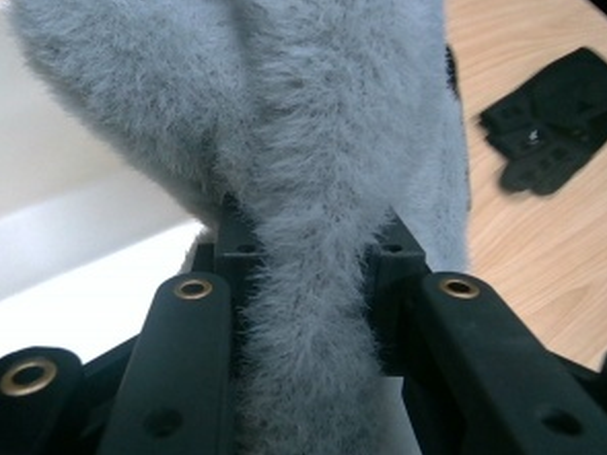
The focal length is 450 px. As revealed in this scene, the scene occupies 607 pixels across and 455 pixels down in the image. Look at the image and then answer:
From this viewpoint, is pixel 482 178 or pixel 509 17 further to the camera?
pixel 509 17

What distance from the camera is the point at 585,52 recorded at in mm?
498

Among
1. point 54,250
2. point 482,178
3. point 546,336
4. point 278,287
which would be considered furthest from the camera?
point 482,178

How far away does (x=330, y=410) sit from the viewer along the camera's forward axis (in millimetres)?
82

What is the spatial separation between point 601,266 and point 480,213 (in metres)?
0.11

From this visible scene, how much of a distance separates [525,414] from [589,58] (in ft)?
1.82

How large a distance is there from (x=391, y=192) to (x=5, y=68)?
199mm

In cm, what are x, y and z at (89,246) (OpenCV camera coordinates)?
(-13.9, 1.2, 27.8)

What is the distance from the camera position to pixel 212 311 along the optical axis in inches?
2.74

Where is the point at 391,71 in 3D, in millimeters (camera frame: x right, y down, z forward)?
(18, -32, 93)

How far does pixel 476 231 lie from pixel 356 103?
314 millimetres

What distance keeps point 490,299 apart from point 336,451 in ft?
0.13

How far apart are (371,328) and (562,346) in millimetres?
321

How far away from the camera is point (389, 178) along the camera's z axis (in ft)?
0.31

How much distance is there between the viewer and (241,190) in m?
0.10

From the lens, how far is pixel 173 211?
0.31m

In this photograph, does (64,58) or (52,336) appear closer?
(64,58)

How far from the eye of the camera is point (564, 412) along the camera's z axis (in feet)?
0.17

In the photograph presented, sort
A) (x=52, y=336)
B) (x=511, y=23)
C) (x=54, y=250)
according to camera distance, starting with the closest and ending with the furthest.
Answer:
(x=52, y=336)
(x=54, y=250)
(x=511, y=23)

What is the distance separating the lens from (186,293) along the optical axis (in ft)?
0.25

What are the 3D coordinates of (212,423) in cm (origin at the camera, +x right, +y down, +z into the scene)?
(-1.0, 2.2, 4.9)

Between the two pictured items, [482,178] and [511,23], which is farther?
[511,23]

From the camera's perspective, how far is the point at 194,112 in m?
0.10
